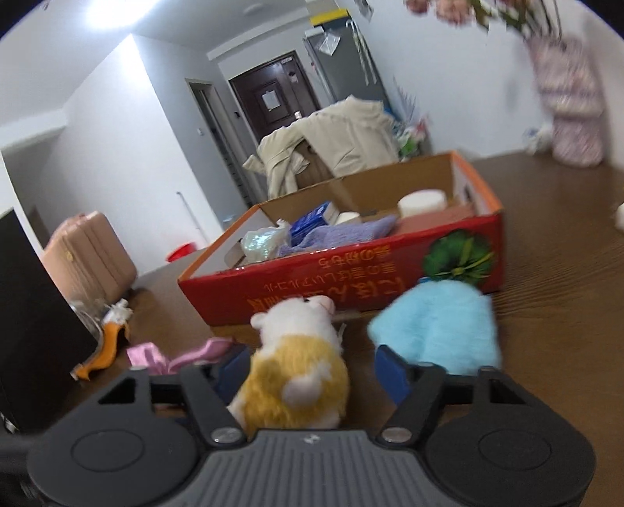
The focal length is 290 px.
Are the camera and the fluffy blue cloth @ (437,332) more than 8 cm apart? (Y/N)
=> Y
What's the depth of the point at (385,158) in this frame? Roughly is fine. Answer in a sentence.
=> The camera is separated from the point at (385,158) by 92 cm.
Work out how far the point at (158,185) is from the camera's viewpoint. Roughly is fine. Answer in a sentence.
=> From where the picture was taken, the point at (158,185) is about 255 cm away.
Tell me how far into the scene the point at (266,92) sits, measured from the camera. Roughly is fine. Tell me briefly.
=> The scene depth at the point at (266,92) is 383 cm.
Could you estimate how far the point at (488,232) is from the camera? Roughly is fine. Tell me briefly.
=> The scene depth at the point at (488,232) is 18 cm.
